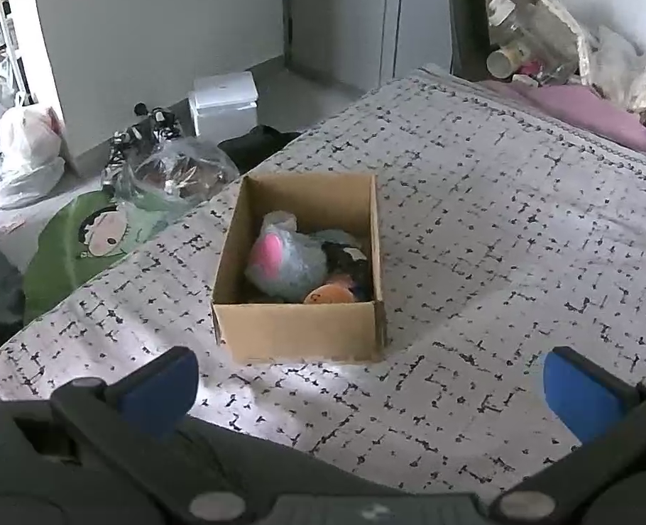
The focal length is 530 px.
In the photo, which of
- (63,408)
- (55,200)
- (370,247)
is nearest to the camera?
(63,408)

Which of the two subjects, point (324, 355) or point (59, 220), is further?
point (59, 220)

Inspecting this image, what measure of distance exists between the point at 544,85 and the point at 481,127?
0.301m

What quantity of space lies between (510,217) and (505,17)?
539 millimetres

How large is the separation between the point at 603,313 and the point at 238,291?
41.0 cm

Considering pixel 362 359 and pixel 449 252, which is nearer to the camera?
pixel 362 359

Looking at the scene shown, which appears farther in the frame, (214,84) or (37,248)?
(214,84)

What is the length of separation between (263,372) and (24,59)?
1.410m

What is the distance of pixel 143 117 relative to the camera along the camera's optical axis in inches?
62.88

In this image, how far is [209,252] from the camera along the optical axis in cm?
64.9

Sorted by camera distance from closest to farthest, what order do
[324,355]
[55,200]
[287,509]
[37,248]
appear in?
[287,509]
[324,355]
[37,248]
[55,200]

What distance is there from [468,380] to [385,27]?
4.617 ft

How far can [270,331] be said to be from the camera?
1.624ft

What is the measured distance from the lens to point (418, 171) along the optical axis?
2.488 feet

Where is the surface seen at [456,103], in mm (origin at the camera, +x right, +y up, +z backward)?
(231, 279, -876)

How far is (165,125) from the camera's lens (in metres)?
1.521

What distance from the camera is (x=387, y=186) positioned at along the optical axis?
73.7 centimetres

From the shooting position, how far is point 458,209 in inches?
27.57

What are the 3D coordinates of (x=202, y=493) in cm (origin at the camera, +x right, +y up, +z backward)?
(-1.7, -3.1, -6.6)

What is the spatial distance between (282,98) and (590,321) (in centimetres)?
152.8

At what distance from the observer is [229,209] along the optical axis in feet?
2.310

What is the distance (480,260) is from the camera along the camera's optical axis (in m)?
0.628

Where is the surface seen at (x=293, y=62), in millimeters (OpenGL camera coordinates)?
(-126, 781, -1976)
